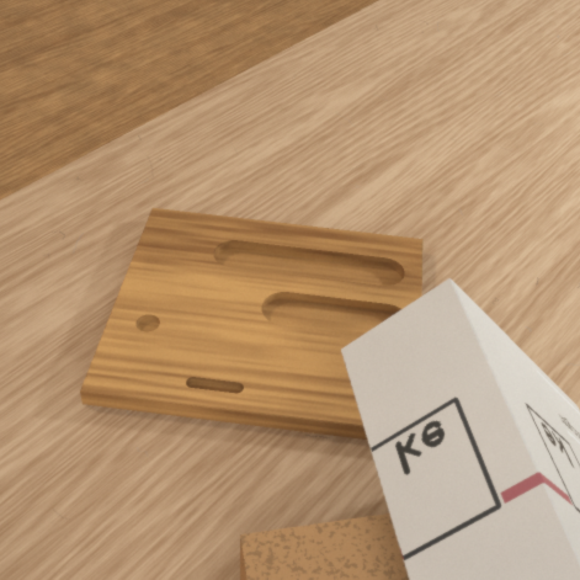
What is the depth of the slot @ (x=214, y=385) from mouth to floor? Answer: 6 millimetres
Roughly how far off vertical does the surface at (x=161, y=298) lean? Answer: 90 deg
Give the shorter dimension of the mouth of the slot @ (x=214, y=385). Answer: 7 millimetres
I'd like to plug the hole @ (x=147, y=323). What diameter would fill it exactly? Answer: 12 millimetres
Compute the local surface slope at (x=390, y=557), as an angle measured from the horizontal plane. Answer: 0 deg
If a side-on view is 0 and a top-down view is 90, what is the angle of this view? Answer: 44 deg
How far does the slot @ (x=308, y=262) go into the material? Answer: 7 millimetres
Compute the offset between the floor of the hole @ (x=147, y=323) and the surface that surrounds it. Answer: 4 millimetres
